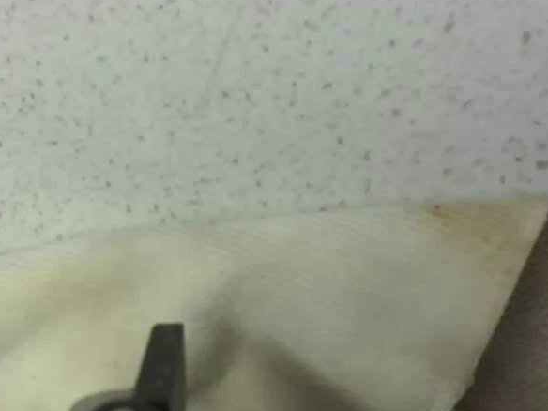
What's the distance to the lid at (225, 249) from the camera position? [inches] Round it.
I'd need a view that shows the lid, and this one doesn't.
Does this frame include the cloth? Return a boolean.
true
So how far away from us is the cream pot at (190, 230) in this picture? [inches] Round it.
I can't spot any cream pot.
